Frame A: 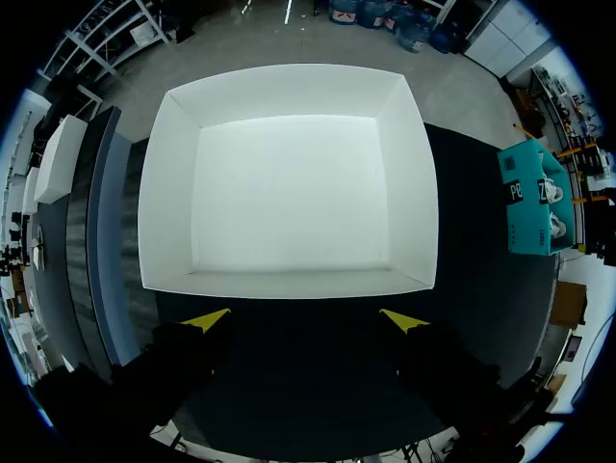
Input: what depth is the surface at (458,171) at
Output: 350 millimeters.
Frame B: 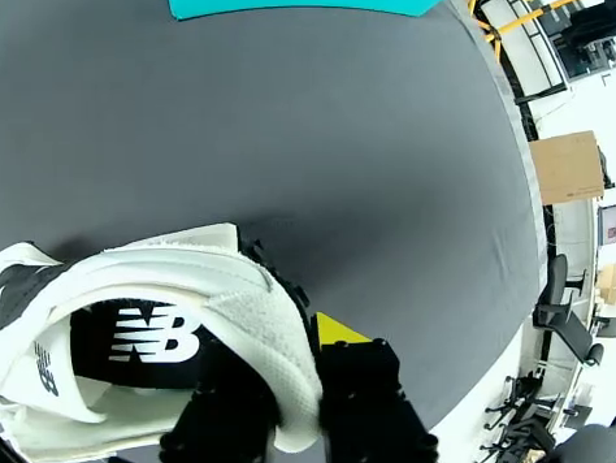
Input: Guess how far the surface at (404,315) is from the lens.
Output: 313 millimeters.
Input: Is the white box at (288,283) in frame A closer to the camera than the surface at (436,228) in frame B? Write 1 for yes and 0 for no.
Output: 1
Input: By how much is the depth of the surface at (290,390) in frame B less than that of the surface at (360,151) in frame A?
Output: 275 millimeters.
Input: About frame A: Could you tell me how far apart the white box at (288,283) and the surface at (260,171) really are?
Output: 201 millimeters.
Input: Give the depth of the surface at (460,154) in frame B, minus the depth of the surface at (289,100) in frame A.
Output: 58 millimeters.
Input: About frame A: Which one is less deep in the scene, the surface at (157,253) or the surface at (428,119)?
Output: The surface at (157,253).
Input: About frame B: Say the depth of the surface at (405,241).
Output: 311 millimeters.
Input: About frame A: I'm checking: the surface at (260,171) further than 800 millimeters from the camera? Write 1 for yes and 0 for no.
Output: 0
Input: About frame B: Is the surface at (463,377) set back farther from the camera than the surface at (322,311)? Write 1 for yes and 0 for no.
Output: 1
